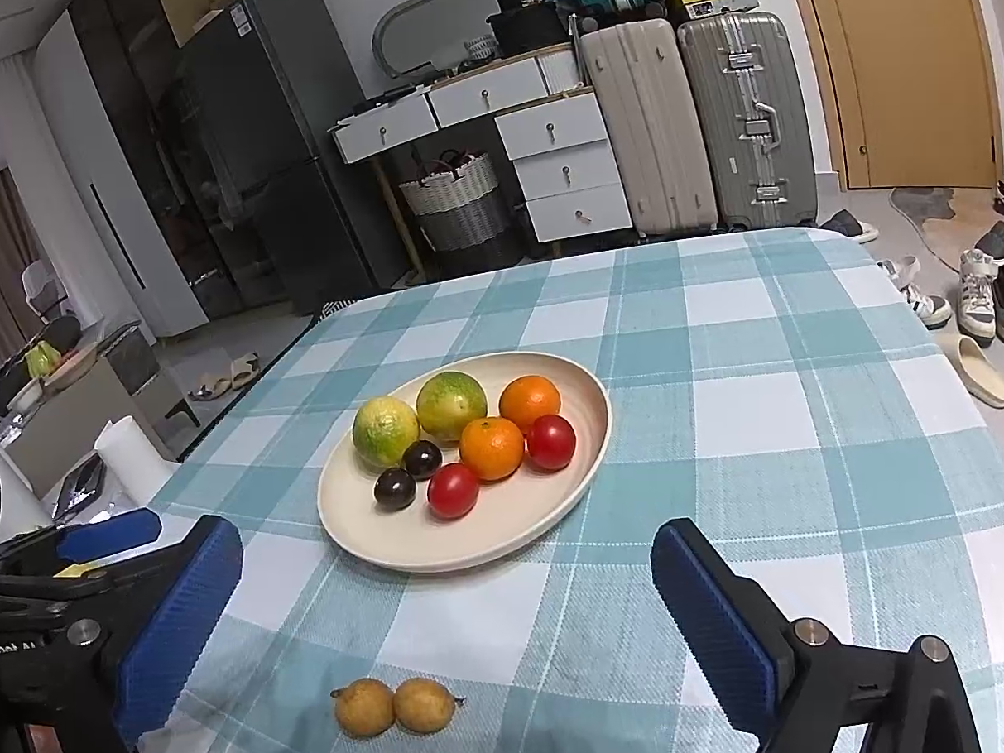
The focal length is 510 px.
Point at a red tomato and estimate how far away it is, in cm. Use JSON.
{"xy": [554, 435], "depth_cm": 28.5}
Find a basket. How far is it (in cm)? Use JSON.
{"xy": [457, 203], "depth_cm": 169.4}
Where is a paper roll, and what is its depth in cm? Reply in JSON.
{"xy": [126, 450], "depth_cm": 57.2}
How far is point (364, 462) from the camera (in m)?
0.37
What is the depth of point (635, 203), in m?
1.48
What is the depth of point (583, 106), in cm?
134.8
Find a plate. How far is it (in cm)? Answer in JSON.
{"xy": [512, 510], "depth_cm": 28.2}
